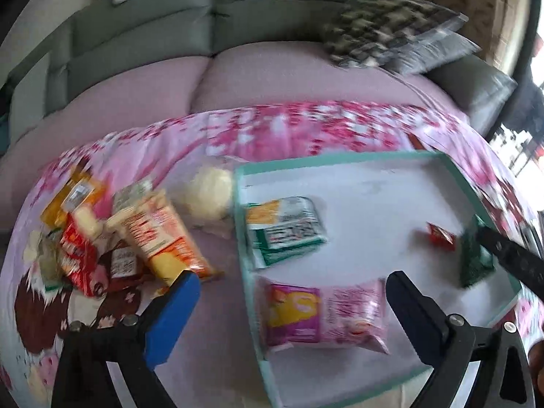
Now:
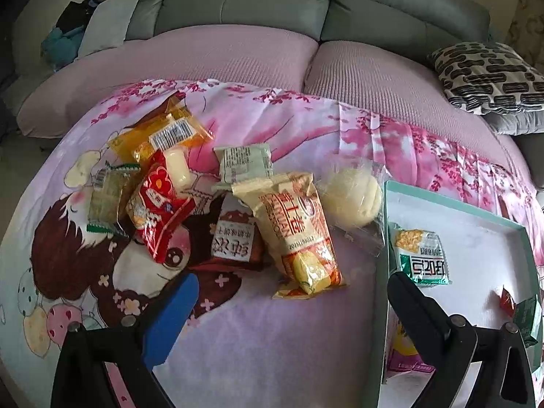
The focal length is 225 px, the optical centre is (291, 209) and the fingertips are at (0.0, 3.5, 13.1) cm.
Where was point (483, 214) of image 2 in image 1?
[377, 157]
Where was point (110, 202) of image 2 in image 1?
[50, 263]
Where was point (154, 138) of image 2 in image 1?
[64, 204]
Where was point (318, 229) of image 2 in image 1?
[169, 232]
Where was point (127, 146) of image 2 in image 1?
[50, 216]
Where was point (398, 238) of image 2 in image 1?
[248, 215]
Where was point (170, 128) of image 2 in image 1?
[73, 192]
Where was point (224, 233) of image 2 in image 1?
[117, 259]
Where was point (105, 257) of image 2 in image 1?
[60, 307]
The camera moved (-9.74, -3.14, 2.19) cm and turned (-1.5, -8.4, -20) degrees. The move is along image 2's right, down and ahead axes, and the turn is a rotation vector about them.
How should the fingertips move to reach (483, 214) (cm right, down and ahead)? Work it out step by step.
Same point in image 1: (377, 157)
Lens distortion: too large to triangulate
Depth by eye ~ 21.5 cm
Right of the camera ~ 25.2 cm
Down from the camera ~ 0.7 cm
From the fingertips = (right, down, depth) - fingertips = (25.2, 0.7, 21.5) - (0.0, 3.5, 13.1) = (25.2, -2.8, 8.4) cm
Is that point where the fingertips would close? no
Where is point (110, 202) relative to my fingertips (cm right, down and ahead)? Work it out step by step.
Same point in image 1: (50, 263)
Lens distortion: too large to triangulate
Depth by eye ~ 16.2 cm
Right of the camera ~ -17.1 cm
Down from the camera ~ -0.7 cm
From the fingertips = (right, down, depth) - fingertips = (-17.1, -0.7, 16.2) - (0.0, 3.5, 13.1) = (-17.1, -4.2, 3.1) cm
Is that point where the fingertips would close? no
